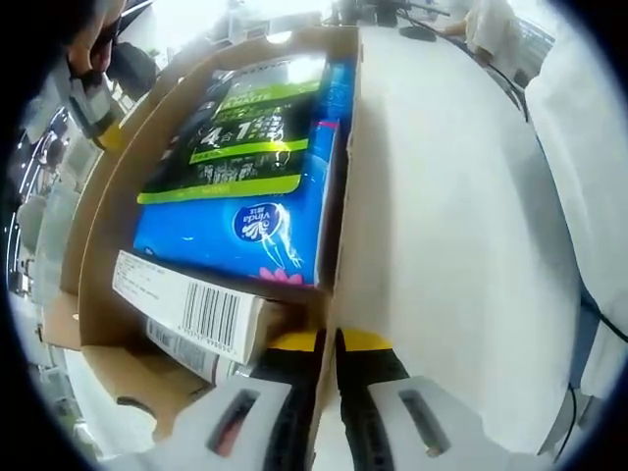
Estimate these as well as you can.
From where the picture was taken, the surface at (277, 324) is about 3.3 inches away.
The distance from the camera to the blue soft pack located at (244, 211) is 3.4 inches.
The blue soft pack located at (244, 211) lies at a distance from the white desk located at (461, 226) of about 5.5 inches.
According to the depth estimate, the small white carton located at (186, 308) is 2.8 inches from the camera.
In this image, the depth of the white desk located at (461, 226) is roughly 5.0 inches.
